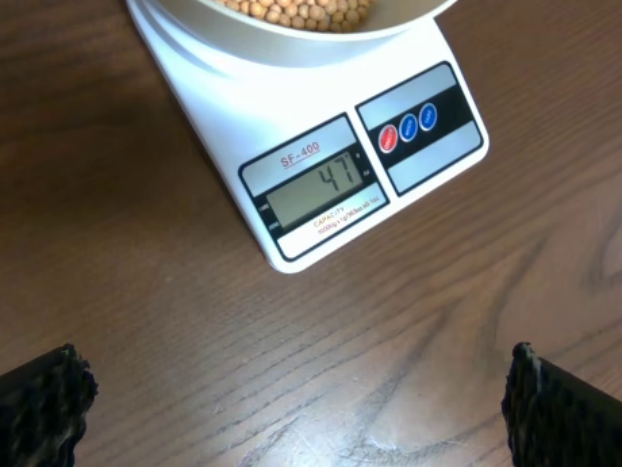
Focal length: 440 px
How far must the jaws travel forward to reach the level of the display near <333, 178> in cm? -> Approx. 14.8cm.
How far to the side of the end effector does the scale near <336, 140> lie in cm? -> Right 1.8cm.
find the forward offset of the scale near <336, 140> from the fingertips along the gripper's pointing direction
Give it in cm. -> Approx. 15.7cm.
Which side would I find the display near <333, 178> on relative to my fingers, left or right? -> Right.
